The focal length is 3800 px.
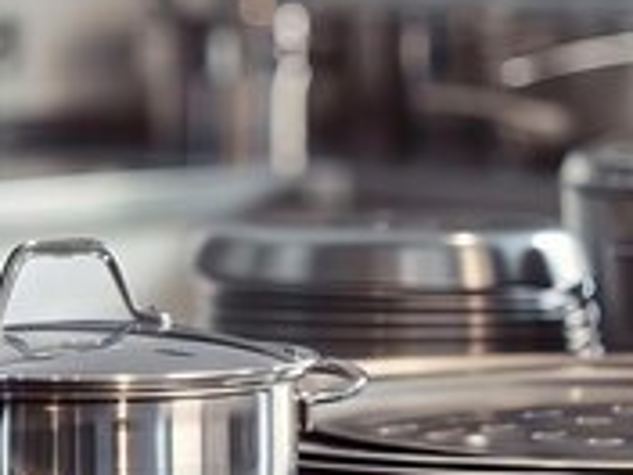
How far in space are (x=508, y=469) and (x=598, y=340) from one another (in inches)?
23.6

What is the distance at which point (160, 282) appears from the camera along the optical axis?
4085 mm

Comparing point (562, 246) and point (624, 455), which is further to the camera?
point (562, 246)

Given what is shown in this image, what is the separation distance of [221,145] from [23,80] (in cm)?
35

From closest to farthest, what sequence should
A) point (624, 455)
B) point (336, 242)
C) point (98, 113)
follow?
point (624, 455) → point (336, 242) → point (98, 113)

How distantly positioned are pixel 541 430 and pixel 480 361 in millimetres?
122

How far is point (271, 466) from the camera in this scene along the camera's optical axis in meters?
1.47

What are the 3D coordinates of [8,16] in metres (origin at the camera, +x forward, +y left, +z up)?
(4.69, 0.38, 0.27)

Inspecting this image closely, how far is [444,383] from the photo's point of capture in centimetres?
204

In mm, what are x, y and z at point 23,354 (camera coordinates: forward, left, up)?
(1473, 114, -45)

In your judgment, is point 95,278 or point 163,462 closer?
point 163,462

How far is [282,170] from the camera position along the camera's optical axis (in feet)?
14.1

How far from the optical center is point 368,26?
4.75 meters

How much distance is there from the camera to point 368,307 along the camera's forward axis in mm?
2222

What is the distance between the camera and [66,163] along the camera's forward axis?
4.40m

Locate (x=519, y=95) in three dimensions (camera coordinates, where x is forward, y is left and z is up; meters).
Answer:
(4.48, -0.24, 0.17)

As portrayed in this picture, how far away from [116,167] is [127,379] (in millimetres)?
2927

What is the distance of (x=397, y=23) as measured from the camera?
470 cm

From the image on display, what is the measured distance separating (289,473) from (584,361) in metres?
0.60

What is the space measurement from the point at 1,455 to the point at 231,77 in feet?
10.0

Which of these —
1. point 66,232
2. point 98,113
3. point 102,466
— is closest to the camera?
point 102,466

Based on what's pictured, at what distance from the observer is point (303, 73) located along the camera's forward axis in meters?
4.52

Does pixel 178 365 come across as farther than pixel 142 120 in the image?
No
